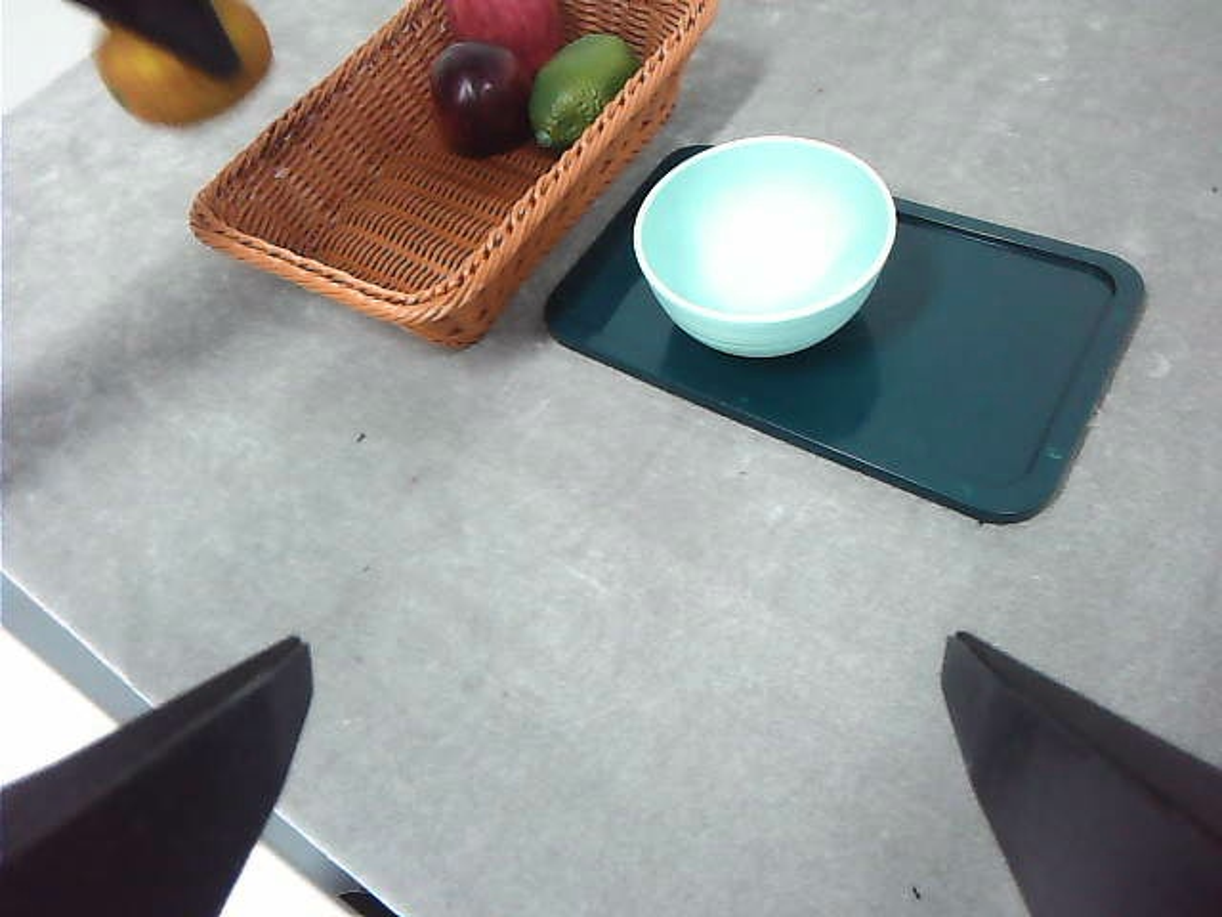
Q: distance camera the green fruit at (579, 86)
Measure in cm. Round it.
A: It's roughly 48 centimeters from the lens.
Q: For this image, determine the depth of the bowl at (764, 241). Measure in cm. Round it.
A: Close to 45 centimeters.
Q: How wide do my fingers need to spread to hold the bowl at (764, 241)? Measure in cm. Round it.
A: That'd be about 12 centimeters.
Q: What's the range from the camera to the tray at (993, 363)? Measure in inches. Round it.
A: It's roughly 16 inches from the lens.
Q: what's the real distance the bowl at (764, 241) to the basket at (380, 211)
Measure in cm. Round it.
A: Straight line: 23 centimeters.
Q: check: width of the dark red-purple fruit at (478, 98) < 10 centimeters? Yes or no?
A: Yes
